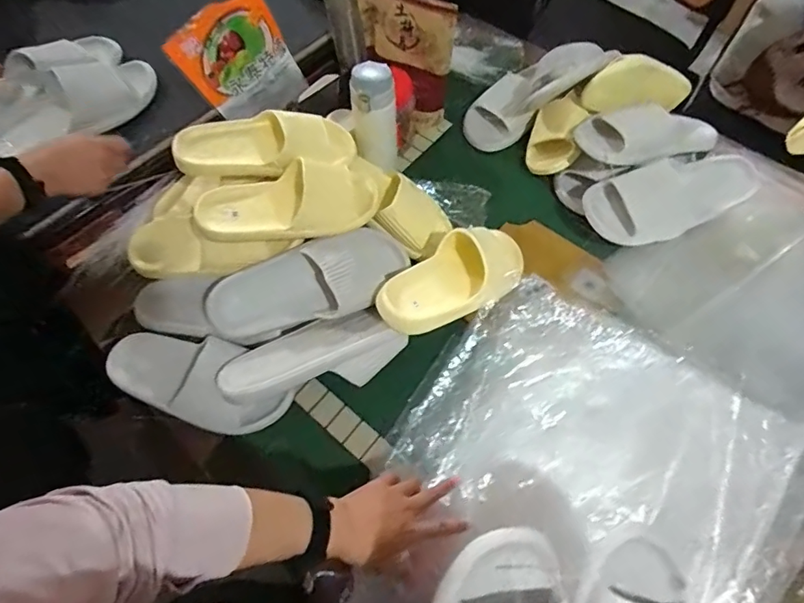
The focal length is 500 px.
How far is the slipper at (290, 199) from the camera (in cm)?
70.2
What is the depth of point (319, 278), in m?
0.65
